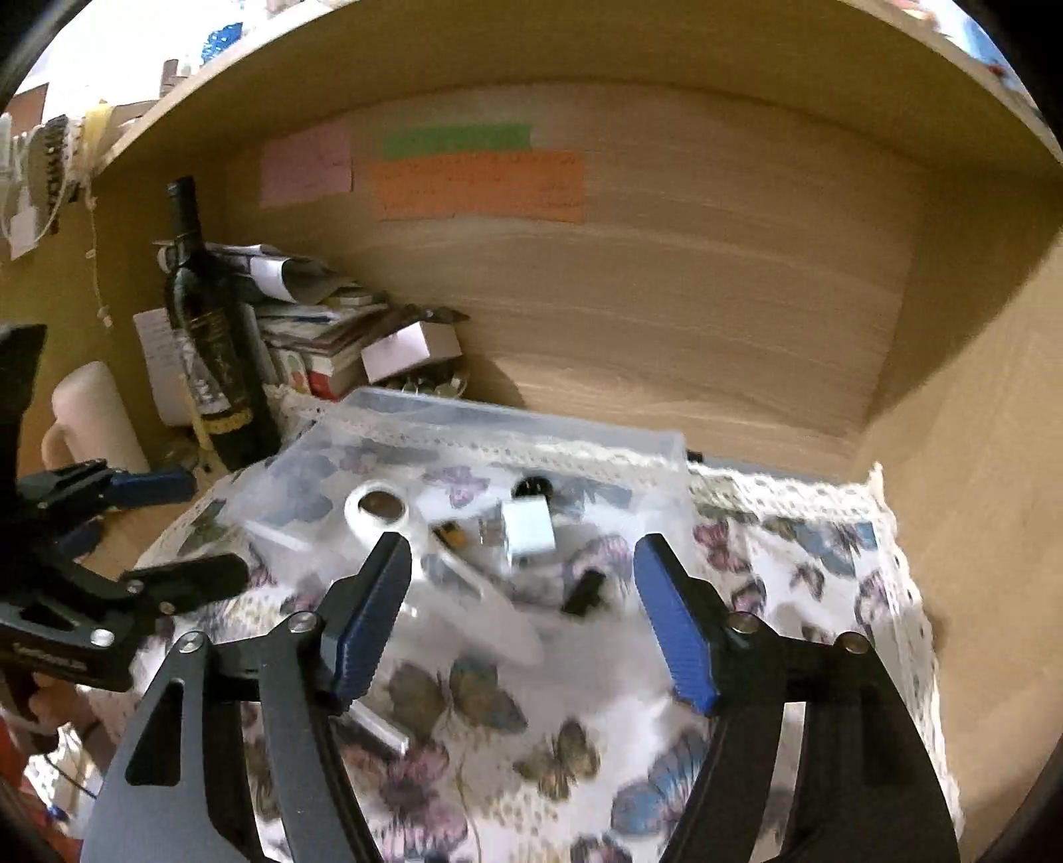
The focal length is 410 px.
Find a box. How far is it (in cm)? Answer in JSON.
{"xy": [422, 342], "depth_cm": 34.2}
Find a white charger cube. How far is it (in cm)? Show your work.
Position in the image: (525, 516)
Opposite edges: (519, 498), (533, 554)
Size in the image = sqrt((533 - 519)^2 + (554 - 498)^2) = 58 px
True size: about 3.8 cm
Depth = focal length * true size / size in the image = 410 * 3.8 / 58 = 26.9 cm
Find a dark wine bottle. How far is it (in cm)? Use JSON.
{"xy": [200, 292], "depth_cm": 25.2}
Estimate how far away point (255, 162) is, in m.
0.340
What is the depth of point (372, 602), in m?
0.084
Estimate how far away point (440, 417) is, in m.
0.329
